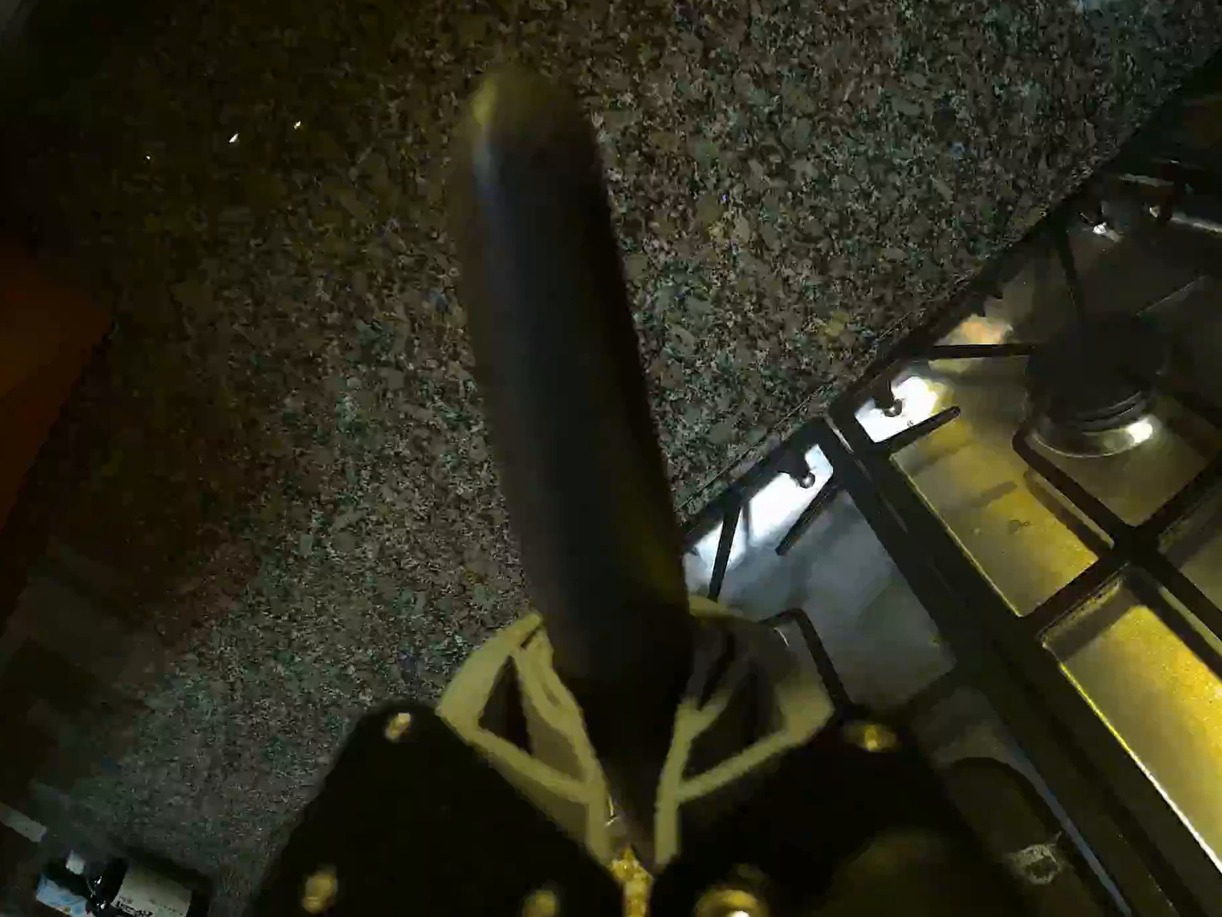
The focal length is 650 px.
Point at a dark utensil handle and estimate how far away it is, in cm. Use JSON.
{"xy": [568, 416], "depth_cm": 8.3}
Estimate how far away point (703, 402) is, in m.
0.545
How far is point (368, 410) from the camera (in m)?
0.508
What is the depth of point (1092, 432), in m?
0.330
